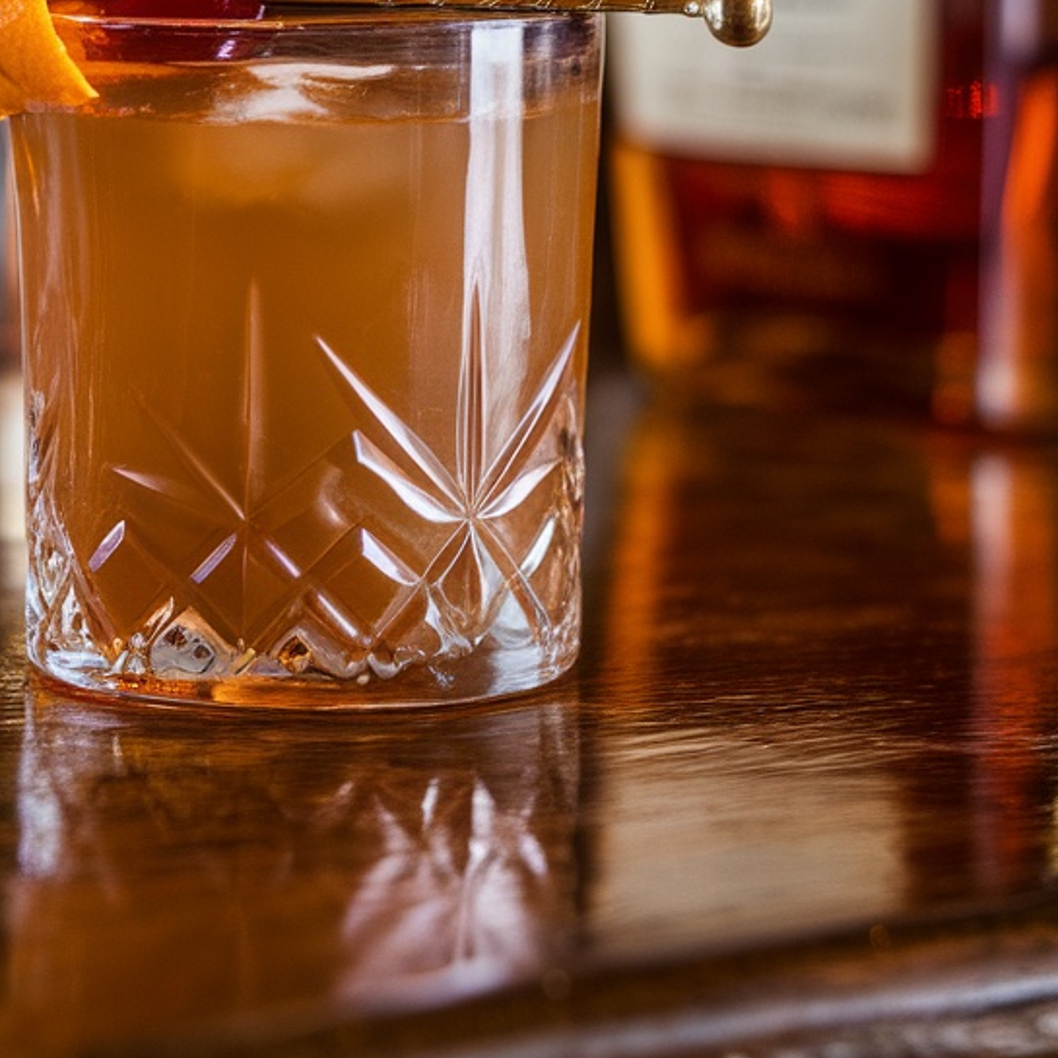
The distance between the camera and the spot at (705,266) comes out to 86.6 centimetres.
Between the spot at (86,494) and the spot at (994,82), the lens is nearest to the spot at (86,494).
The cocktail glass has a depth from the camera of 60.5 centimetres.
Seen from the camera, the metal skewer at (717,10) lies at a depth of 62.4 centimetres.
